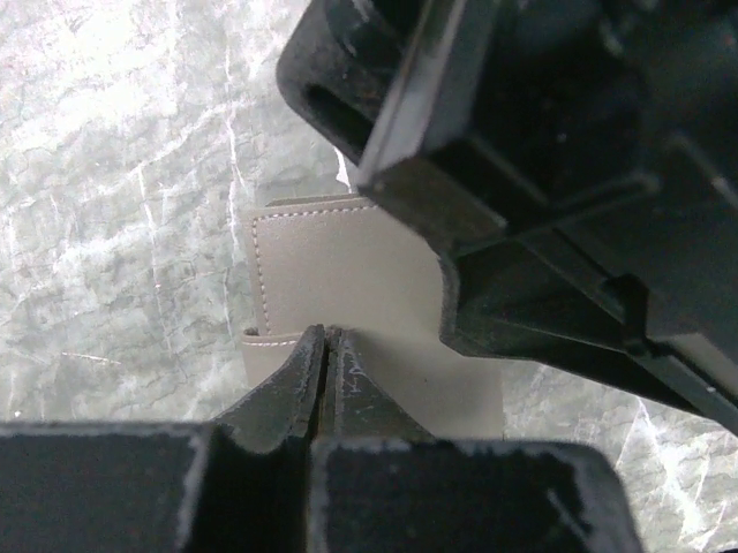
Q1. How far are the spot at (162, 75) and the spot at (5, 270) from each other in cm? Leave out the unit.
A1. 8.8

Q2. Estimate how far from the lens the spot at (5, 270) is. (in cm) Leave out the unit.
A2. 16.9

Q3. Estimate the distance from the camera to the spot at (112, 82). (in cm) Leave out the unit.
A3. 15.7

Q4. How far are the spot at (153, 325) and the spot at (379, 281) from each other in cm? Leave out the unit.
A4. 8.4

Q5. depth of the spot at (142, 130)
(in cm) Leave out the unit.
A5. 16.0

